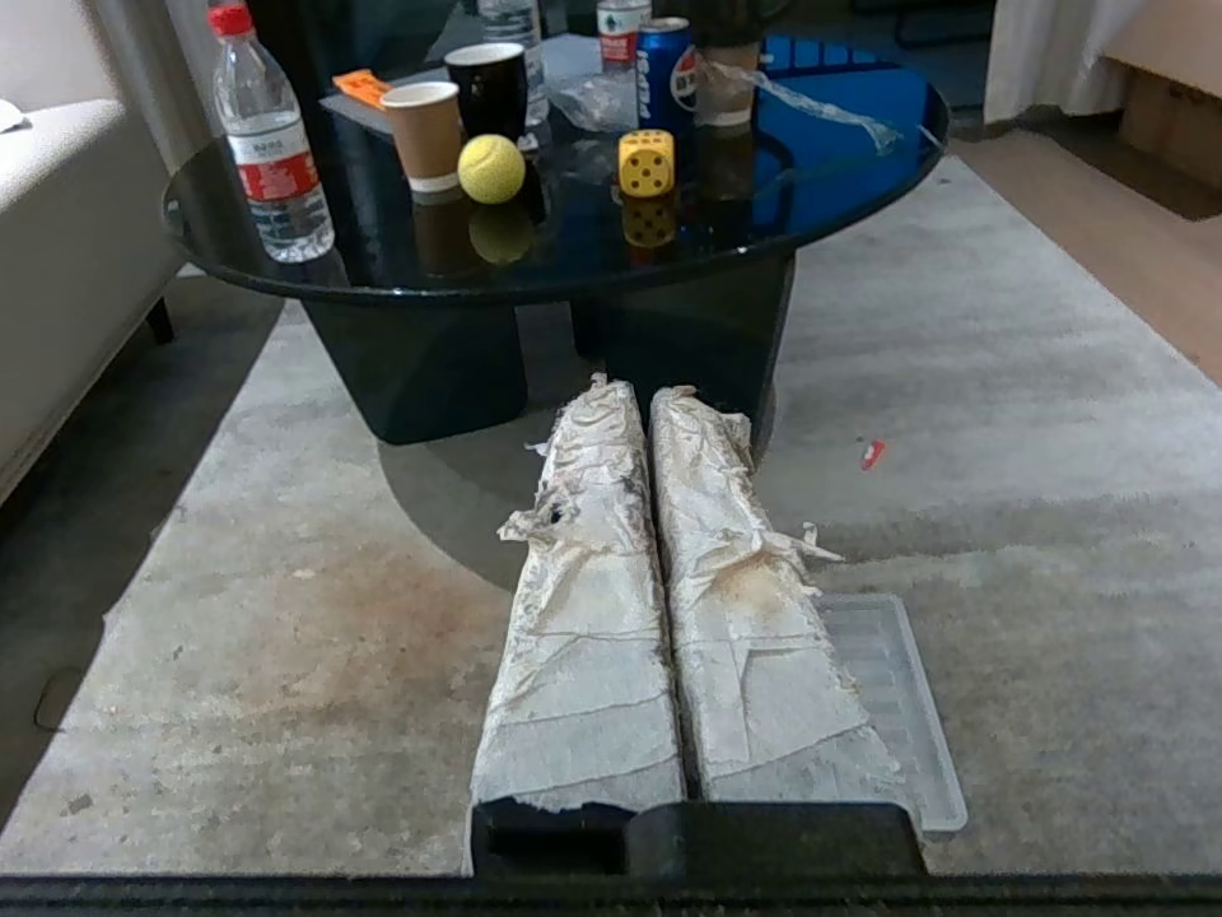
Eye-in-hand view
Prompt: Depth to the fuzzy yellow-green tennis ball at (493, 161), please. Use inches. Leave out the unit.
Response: 30.6

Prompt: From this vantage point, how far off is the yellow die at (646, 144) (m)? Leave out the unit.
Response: 0.768

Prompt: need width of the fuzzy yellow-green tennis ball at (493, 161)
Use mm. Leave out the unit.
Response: 64

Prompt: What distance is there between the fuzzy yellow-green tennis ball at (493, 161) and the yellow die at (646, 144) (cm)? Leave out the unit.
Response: 14.5

